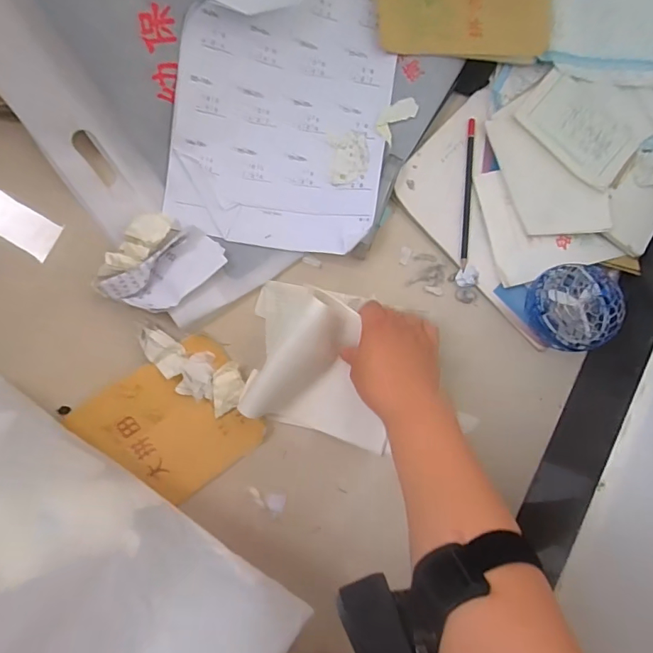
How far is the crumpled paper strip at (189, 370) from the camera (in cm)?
43.8
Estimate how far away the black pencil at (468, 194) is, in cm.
50.8
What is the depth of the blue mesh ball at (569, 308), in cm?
48.3
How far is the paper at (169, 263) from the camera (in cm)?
43.1
